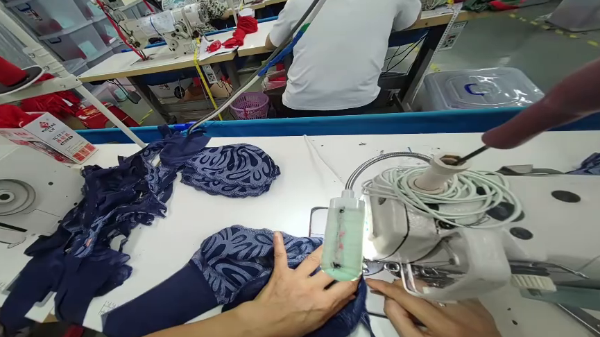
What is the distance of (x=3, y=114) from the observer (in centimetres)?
39.7

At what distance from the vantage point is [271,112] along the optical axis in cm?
193.8

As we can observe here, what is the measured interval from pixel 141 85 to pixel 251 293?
2027 millimetres

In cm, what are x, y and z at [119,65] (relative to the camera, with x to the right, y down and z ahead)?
(-120.2, -93.8, 125.9)

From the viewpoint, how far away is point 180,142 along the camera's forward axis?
0.54 metres

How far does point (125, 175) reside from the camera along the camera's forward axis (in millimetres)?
411

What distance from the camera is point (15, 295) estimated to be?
0.760 feet

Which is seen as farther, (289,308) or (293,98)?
(293,98)

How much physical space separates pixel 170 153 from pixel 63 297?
42.2 cm

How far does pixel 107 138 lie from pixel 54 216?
1.745ft

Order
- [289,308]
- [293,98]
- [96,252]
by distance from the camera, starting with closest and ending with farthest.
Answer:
1. [289,308]
2. [96,252]
3. [293,98]

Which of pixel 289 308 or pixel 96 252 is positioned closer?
pixel 289 308

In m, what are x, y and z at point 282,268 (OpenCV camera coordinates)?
(-0.023, 0.170, 0.276)

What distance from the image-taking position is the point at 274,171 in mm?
440

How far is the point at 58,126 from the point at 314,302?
0.76 meters

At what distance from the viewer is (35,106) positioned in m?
1.38

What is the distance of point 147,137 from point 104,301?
1.970 ft

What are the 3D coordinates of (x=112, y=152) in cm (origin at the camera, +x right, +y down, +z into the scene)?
(-57.7, -7.0, 55.4)

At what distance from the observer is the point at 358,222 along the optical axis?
18.4 cm

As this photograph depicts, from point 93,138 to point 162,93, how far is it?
2.11m

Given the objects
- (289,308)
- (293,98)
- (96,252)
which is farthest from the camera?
(293,98)

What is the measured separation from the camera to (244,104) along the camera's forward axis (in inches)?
65.33
